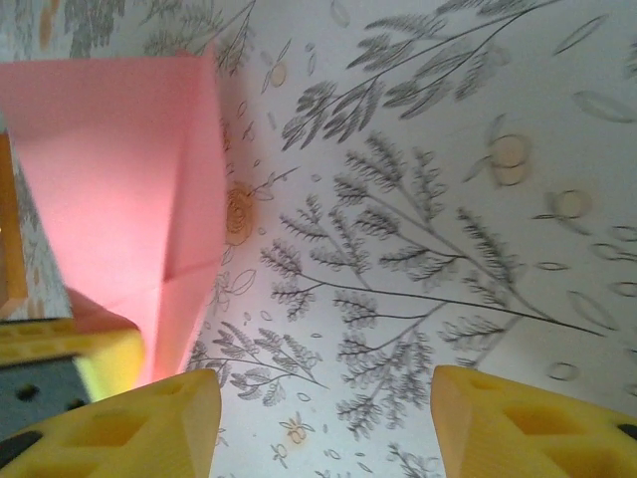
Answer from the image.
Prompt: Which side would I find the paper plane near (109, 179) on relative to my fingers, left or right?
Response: The answer is left.

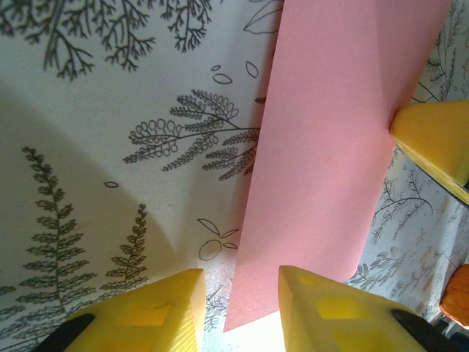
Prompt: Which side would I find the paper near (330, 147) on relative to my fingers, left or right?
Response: The answer is right.

